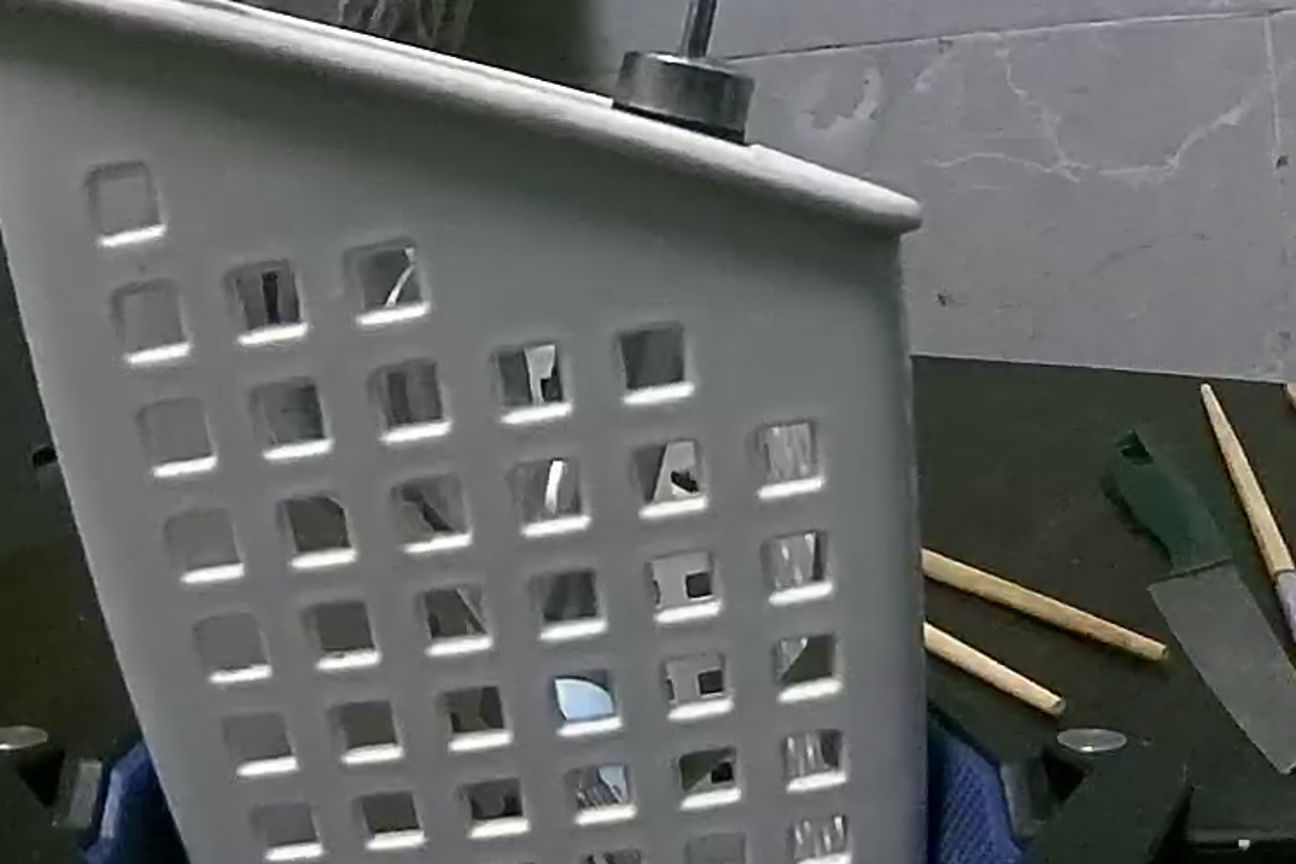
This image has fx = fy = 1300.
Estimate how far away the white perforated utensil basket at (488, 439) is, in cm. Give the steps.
True span ≈ 6.7 cm
Edges: (75, 507), (913, 498)
Span in pixels = √((913 − 75)² + (507 − 498)²) = 838 px
Depth = focal length × true span / span in pixels = 1300 × 6.7 / 838 = 10.4 cm
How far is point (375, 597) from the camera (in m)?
0.100
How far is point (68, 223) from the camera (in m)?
0.092
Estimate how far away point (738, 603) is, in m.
0.101
